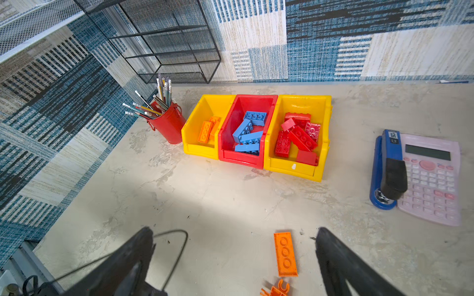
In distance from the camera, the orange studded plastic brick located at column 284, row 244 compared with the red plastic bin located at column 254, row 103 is closer.
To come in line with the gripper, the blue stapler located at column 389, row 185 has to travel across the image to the left.
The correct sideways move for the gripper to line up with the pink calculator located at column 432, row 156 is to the right.
